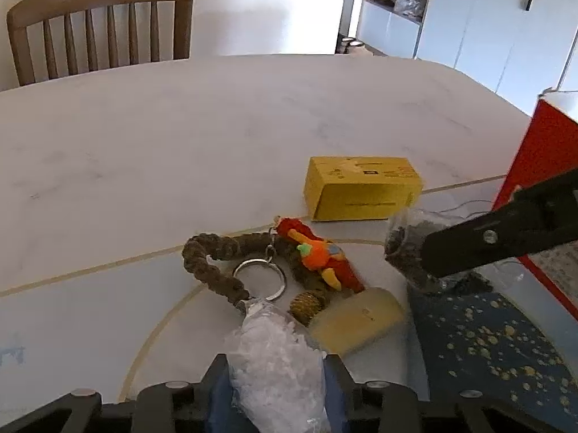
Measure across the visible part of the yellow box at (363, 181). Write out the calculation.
Physical span ≈ 4.2 cm
Edges: (363, 156), (363, 221)
Span in pixels = 221 − 156 = 65 px
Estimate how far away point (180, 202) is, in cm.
26.5
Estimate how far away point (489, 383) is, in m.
0.195
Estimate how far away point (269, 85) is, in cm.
40.6
